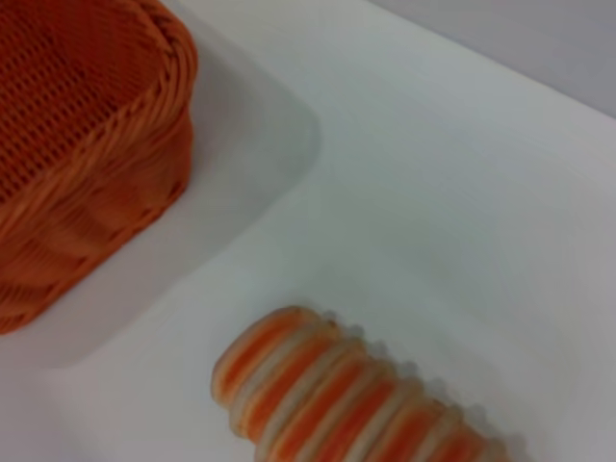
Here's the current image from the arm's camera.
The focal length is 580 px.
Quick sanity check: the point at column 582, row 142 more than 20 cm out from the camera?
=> yes
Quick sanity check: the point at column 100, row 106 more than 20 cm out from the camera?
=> yes
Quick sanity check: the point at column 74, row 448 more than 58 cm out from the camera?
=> no
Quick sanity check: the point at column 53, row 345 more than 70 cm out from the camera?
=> no
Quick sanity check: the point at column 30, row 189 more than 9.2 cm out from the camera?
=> yes
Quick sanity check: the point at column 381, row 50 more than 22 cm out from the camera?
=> yes
